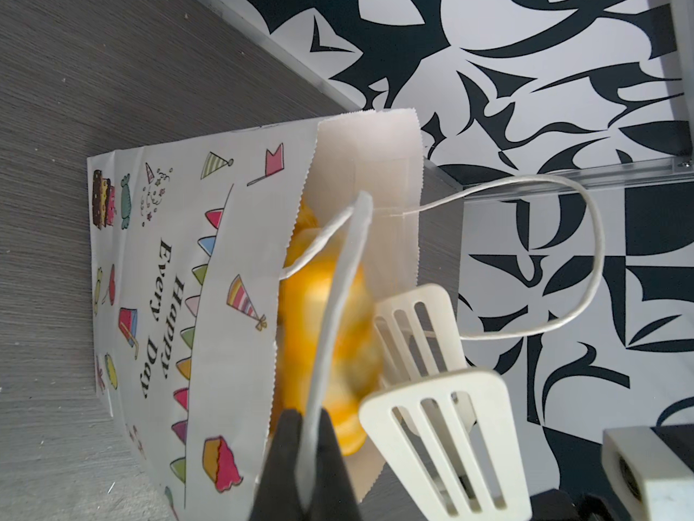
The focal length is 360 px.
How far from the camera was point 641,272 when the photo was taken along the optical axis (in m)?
0.77

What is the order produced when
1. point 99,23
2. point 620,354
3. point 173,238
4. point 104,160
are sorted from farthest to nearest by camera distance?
point 620,354 > point 99,23 > point 104,160 > point 173,238

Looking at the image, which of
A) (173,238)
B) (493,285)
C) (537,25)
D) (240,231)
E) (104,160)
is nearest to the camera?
(240,231)

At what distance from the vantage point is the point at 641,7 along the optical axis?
1.445 feet

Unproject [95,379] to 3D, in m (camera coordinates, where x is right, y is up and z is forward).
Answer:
(-0.246, -0.108, 0.336)

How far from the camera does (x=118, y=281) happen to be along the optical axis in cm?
25.0

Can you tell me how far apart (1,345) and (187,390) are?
0.23 metres

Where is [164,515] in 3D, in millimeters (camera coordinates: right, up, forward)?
(-200, -256, 395)

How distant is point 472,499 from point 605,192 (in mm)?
821

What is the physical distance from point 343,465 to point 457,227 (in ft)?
3.02

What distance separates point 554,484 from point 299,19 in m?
0.91

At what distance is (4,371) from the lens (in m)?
0.28

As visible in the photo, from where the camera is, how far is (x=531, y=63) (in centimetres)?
54.4

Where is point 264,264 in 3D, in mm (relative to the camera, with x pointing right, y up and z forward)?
(-39, -1, 165)

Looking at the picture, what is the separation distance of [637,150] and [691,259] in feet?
0.65

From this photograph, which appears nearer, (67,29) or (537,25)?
(67,29)

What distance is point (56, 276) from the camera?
0.31 meters

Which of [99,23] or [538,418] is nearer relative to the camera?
[99,23]

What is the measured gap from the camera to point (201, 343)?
0.18 meters

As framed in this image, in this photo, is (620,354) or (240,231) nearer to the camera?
(240,231)

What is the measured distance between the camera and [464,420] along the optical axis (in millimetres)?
171

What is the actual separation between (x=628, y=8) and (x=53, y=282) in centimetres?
67.6

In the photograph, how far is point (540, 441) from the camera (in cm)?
82.8
